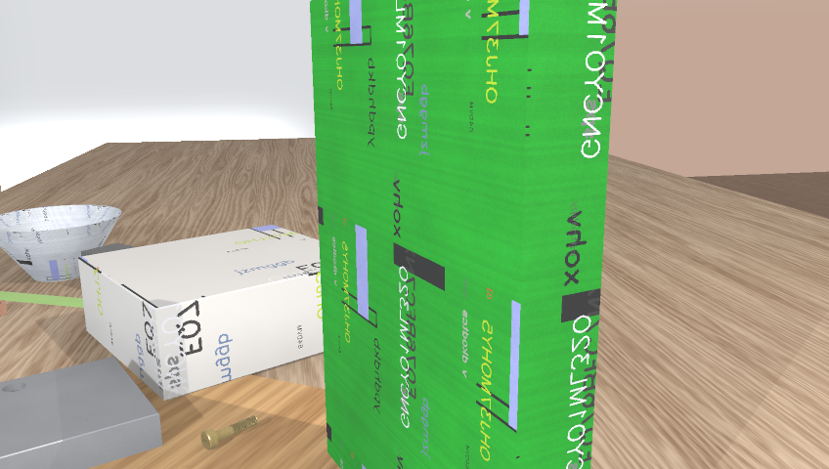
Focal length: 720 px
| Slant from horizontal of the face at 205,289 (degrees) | 0 |
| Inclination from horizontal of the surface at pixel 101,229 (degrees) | 57 |
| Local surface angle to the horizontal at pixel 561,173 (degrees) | 90 |
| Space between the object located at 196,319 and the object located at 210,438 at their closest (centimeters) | 5.8 |
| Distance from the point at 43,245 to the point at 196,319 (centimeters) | 26.4 |
